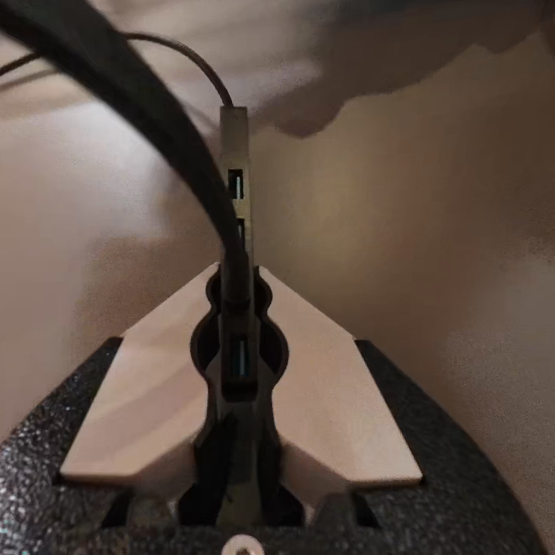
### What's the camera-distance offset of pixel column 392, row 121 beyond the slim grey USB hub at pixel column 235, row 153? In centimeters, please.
6.0 centimeters.

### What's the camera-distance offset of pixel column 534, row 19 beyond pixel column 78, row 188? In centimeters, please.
2.9 centimeters.

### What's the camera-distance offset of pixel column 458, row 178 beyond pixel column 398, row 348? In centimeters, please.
3.2 centimeters.

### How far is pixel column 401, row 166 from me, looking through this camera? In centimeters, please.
18.2 centimeters.

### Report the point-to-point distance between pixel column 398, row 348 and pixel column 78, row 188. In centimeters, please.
17.4 centimeters.

